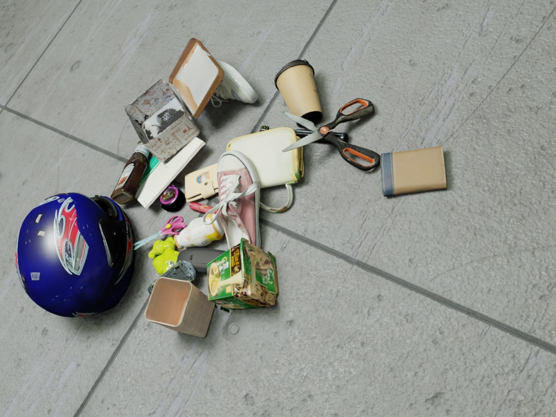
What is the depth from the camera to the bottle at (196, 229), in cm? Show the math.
Edges: (175, 243), (220, 225)
Physical span parallel to the image plane ≈ 10.4 cm
Apparent span = √((220 − 175)² + (243 − 225)²) = 48 px
Focal length ≈ 530 px
Depth = focal length × physical span ÷ apparent span = 530 × 10.4 ÷ 48 = 114.8 cm
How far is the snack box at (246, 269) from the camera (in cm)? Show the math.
Edges: (206, 272), (277, 272)
Physical span parallel to the image plane ≈ 13.7 cm
Apparent span = 277 − 206 = 71 px
Depth = focal length × physical span ÷ apparent span = 530 × 13.7 ÷ 71 = 102.3 cm
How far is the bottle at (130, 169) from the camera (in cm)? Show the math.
Edges: (146, 146), (119, 204)
Physical span parallel to the image plane ≈ 15.9 cm
Apparent span = √((146 − 119)² + (204 − 146)²) = 64 px
Depth = focal length × physical span ÷ apparent span = 530 × 15.9 ÷ 64 = 131.7 cm
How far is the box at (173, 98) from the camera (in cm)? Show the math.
Edges: (217, 63), (141, 142)
Physical span parallel to the image plane ≈ 26.6 cm
Apparent span = √((217 − 141)² + (142 − 63)²) = 110 px
Depth = focal length × physical span ÷ apparent span = 530 × 26.6 ÷ 110 = 128.2 cm
